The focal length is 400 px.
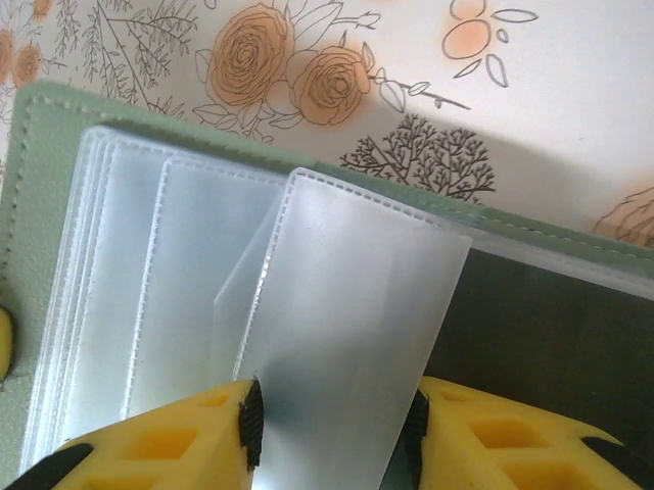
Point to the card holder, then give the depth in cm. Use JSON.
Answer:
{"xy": [41, 204], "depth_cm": 7.8}

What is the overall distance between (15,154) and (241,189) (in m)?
0.043

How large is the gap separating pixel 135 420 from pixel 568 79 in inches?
4.73

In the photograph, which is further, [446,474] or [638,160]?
[638,160]

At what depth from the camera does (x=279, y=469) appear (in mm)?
90

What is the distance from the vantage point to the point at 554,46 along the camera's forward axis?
0.323 ft

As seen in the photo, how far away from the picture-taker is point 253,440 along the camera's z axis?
0.085 m

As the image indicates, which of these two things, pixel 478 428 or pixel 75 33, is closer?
pixel 478 428

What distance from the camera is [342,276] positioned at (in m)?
0.078

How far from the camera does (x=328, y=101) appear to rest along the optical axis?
0.129 m

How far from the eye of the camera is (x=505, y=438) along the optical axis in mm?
72

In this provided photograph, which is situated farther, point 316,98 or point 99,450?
point 316,98

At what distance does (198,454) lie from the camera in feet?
0.195

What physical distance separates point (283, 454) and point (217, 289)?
4.0 centimetres

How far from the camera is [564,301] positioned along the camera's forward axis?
3.18 inches

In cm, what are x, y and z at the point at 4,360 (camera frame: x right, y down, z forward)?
(-6.4, 2.3, 7.8)

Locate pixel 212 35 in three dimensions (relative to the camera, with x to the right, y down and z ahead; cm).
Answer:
(-4.7, -8.4, 15.9)

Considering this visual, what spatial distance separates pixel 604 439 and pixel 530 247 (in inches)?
1.39
